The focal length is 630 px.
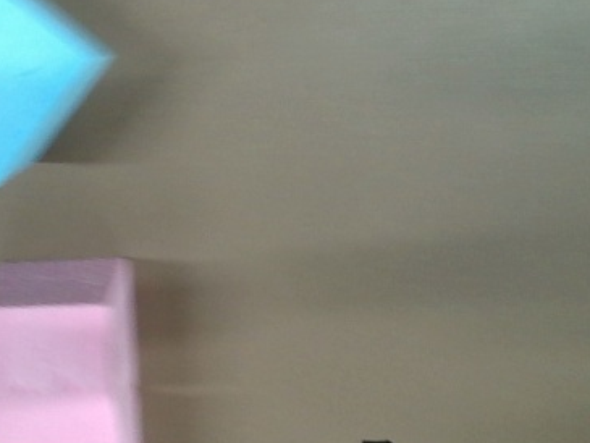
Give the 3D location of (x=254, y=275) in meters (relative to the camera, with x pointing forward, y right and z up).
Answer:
(0.296, -0.020, -0.026)

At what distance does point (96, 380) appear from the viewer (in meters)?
0.235

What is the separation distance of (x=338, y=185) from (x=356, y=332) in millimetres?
74

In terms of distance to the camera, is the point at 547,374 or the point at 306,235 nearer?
the point at 306,235

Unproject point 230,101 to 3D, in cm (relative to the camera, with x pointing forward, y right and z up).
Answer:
(27.4, -2.9, 5.3)

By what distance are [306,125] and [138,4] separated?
89 mm

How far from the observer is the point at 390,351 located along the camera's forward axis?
31.6 cm

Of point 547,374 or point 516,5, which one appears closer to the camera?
point 516,5

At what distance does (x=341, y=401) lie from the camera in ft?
1.045

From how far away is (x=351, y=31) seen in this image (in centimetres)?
27.6

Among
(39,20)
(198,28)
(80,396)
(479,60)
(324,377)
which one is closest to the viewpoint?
(39,20)

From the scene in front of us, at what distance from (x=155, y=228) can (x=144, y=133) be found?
0.144 feet

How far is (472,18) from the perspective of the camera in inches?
11.12

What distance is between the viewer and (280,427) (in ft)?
1.041

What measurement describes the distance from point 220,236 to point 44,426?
0.364 ft

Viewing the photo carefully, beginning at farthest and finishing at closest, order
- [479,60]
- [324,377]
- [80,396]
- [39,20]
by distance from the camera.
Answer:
[324,377] > [479,60] > [80,396] > [39,20]

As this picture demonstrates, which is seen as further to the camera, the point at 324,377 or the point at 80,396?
the point at 324,377

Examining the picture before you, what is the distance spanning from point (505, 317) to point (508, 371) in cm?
2.9

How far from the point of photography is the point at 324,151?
286 millimetres

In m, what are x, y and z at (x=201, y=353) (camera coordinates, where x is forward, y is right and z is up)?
(0.301, -0.046, -0.064)

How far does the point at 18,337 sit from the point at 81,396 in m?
0.035

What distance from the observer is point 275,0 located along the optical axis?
0.268 meters

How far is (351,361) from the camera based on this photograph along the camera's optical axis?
31.4 cm
